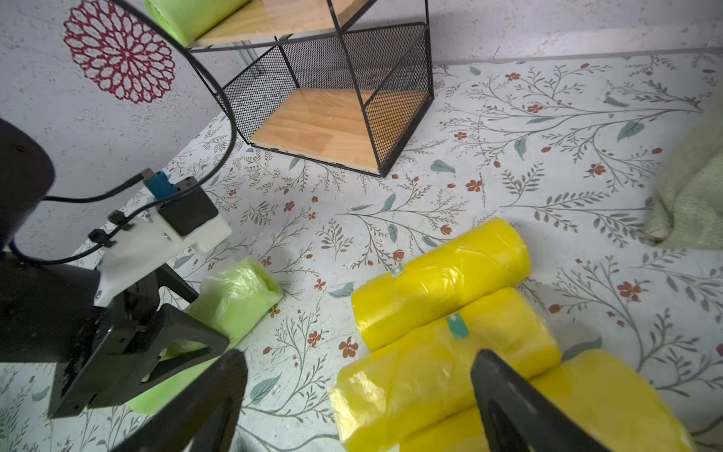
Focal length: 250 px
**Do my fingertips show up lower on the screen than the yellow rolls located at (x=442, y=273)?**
Yes.

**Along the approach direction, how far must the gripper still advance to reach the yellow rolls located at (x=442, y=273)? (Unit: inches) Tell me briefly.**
Looks like 3.5 inches.

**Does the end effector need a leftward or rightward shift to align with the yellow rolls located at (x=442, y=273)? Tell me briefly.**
Right for the yellow rolls located at (x=442, y=273).

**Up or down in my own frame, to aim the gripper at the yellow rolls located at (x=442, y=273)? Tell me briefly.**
It's down.

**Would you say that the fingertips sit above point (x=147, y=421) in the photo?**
Yes.

